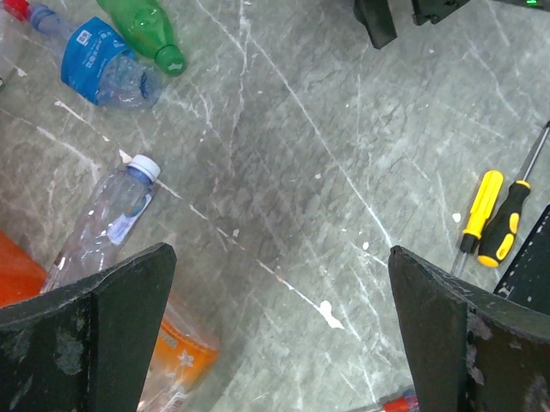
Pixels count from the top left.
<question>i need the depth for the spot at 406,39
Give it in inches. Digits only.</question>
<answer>18.3</answer>
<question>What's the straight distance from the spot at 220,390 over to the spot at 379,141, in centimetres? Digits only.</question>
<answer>32.0</answer>
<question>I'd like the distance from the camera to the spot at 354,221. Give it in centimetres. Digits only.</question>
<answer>40.5</answer>
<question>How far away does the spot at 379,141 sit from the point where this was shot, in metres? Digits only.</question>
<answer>0.430</answer>
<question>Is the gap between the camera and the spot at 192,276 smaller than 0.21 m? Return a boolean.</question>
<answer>false</answer>
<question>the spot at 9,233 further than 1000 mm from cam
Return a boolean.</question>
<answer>false</answer>
